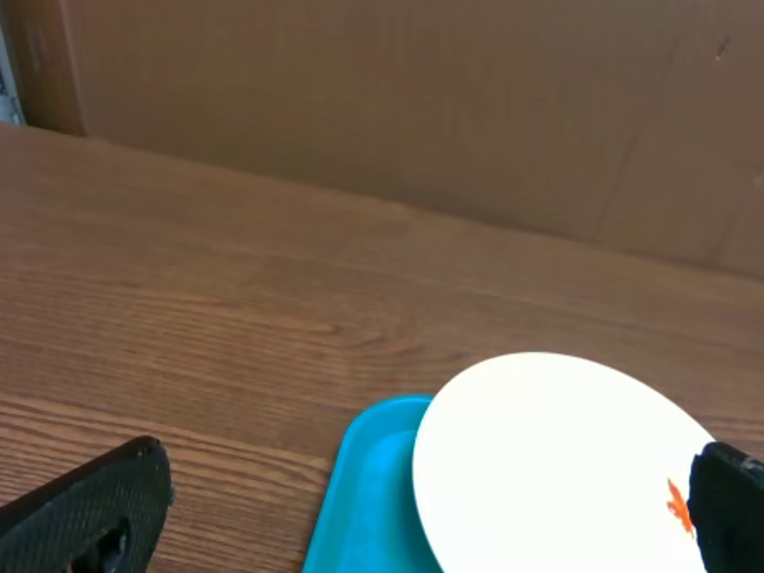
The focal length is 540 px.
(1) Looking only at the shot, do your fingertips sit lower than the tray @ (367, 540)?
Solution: No.
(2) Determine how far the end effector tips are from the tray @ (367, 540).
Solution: My estimate: 0.187 meters.
